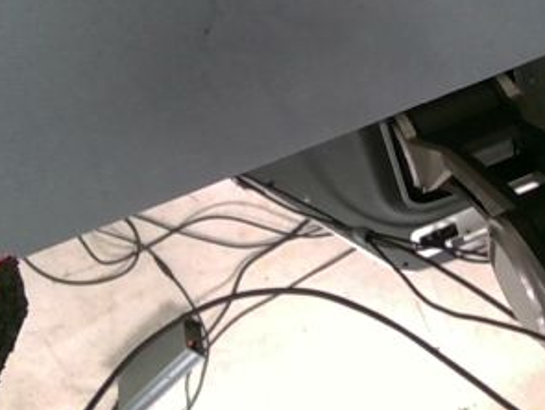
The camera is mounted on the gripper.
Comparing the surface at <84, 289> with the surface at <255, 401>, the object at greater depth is the surface at <255, 401>.
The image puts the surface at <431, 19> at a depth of 29 cm.
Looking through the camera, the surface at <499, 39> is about 30 cm away.
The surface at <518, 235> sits 59 cm from the camera.
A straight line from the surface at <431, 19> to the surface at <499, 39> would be 3 cm long.
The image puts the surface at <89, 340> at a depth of 161 cm.
